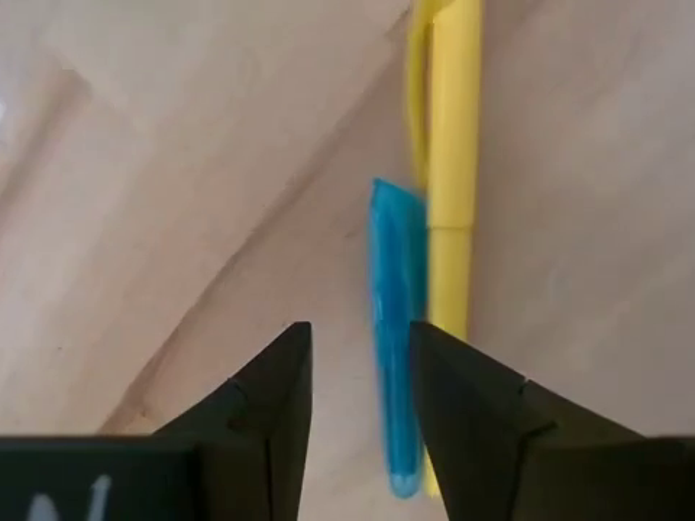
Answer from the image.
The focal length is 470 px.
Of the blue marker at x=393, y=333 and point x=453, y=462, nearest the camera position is point x=453, y=462.
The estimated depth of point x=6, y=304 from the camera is 17 cm.
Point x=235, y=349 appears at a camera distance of 15 cm.
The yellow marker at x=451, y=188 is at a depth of 12 cm.
